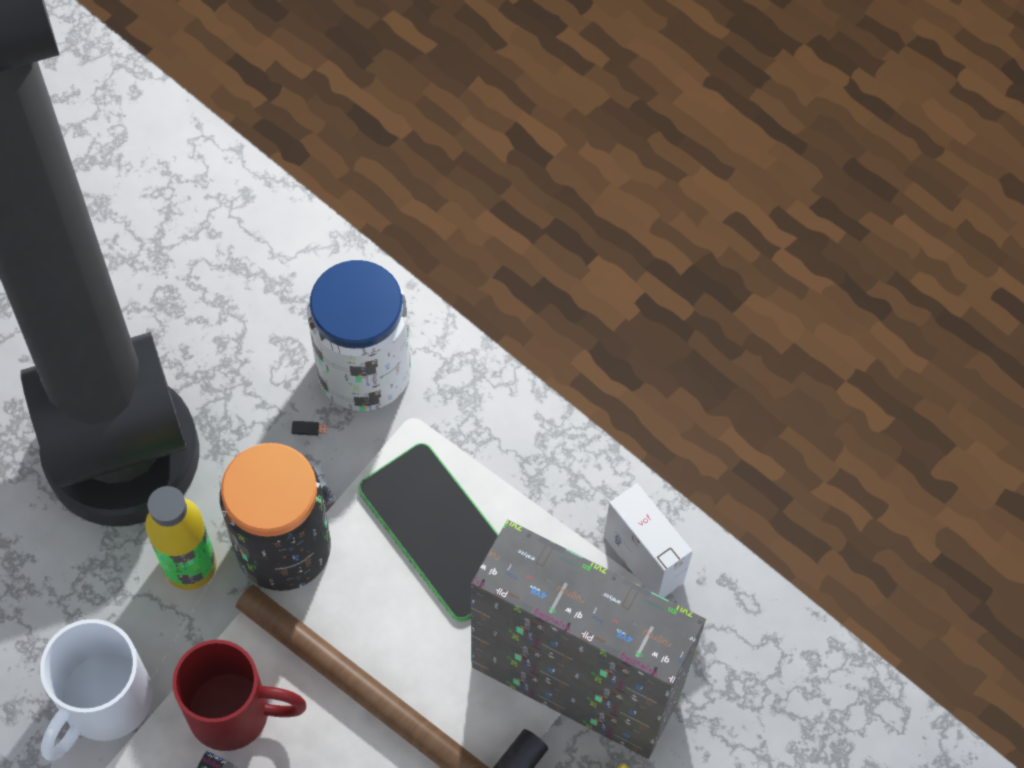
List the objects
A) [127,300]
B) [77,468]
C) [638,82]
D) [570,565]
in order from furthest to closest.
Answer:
1. [638,82]
2. [127,300]
3. [77,468]
4. [570,565]

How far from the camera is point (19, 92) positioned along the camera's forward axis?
4.674ft

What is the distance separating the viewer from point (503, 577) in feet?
5.166

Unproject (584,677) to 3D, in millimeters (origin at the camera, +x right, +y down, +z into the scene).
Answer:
(57, 229, 1635)

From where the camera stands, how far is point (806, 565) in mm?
2678

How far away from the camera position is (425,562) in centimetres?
180.6

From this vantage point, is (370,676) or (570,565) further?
(370,676)

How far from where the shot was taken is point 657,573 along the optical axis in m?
1.751

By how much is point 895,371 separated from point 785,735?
1.112 metres

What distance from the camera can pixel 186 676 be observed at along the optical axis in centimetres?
171.0

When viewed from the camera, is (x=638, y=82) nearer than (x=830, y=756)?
No

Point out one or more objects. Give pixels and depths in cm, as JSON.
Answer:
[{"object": "phone", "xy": [431, 523], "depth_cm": 182.1}, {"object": "plug", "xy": [307, 428], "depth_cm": 186.1}]

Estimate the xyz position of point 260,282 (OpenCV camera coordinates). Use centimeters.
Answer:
(-23.2, -9.3, 192.6)

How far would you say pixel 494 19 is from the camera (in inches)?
118.32

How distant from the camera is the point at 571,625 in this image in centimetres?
156.0

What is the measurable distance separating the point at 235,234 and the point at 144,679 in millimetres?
445

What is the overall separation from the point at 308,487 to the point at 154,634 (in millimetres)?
220

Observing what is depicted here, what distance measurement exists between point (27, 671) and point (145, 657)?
10.0cm
